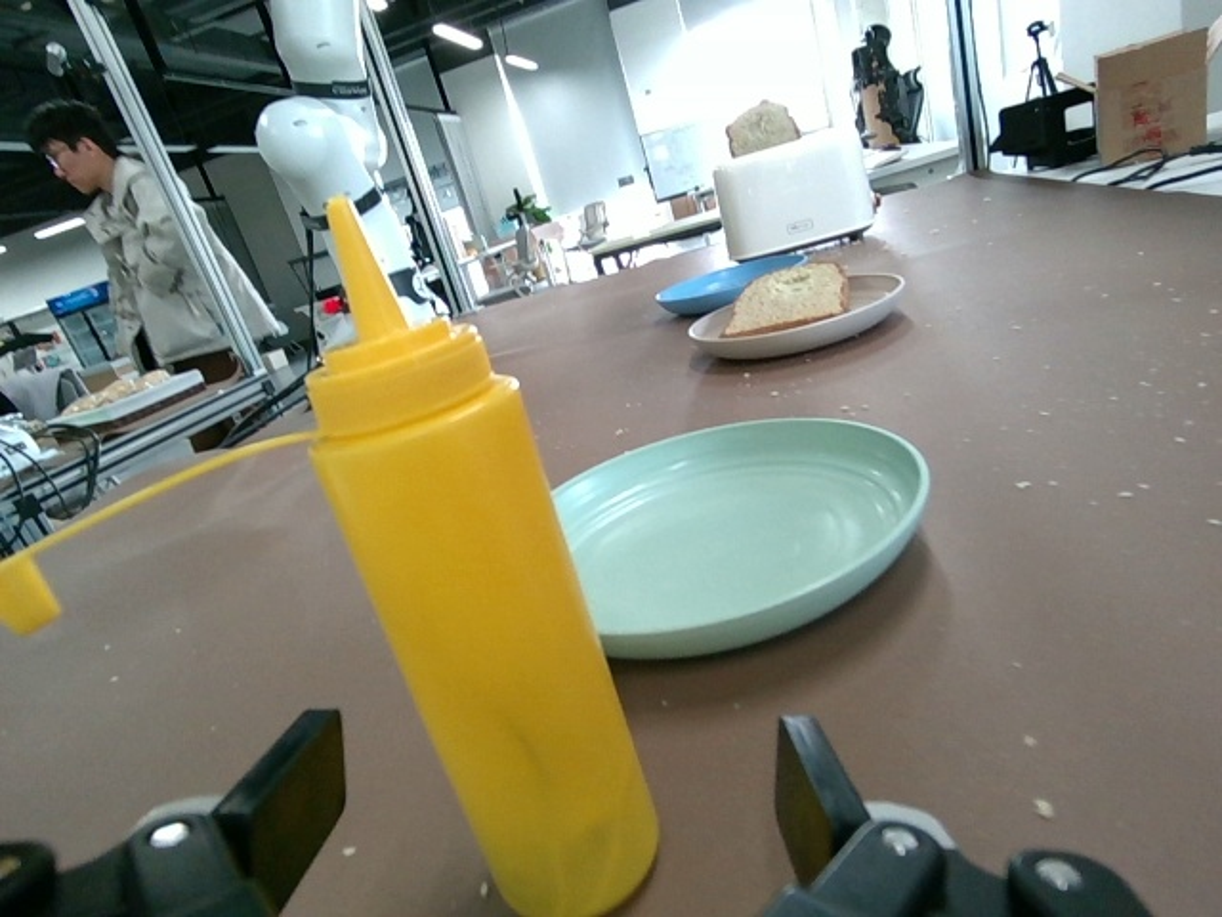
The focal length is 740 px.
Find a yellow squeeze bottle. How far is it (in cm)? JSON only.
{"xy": [426, 457], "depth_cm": 14.2}
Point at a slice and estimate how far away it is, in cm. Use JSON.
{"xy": [791, 297], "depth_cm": 70.3}
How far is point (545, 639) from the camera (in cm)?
16.2
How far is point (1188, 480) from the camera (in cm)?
29.3
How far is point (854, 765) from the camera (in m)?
0.210
